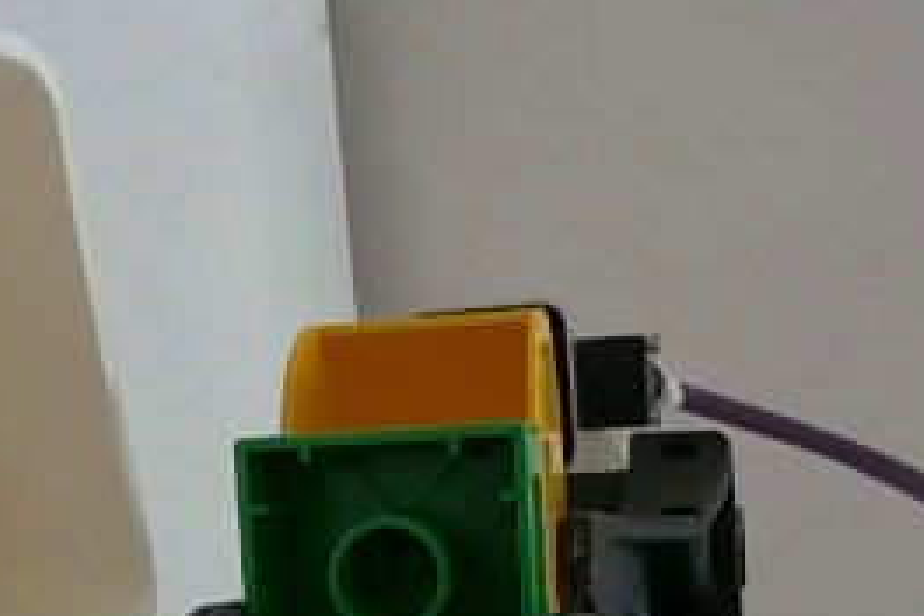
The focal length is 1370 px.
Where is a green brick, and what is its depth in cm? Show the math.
Position in the image: (390, 544)
Edges: (248, 587), (545, 570)
Apparent size = sqrt((545 - 248)**2 + (587 - 570)**2) = 297 px
Physical size ~ 3.2 cm
Distance from the camera = focal length * physical size / apparent size = 1370 * 3.2 / 297 = 14.8 cm
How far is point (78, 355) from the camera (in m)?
0.328
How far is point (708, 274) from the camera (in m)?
0.815
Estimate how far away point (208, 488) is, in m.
0.584
